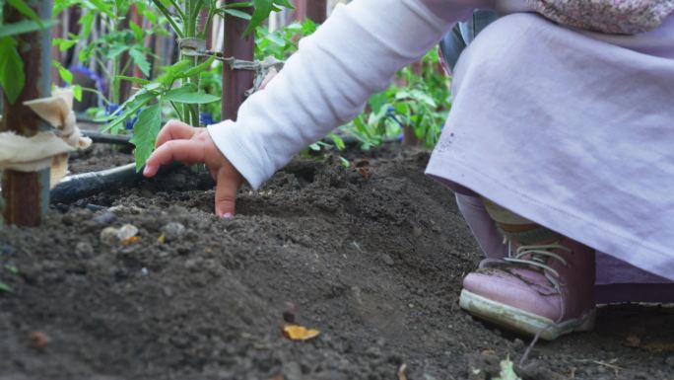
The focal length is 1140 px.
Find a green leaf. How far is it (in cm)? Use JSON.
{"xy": [146, 133], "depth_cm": 123.4}
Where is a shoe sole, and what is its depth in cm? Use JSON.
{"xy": [522, 318], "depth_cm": 117.6}
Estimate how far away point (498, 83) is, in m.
1.16
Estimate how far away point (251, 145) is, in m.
1.21
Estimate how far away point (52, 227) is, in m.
1.01
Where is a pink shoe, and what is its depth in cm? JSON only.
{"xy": [535, 289], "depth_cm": 120.5}
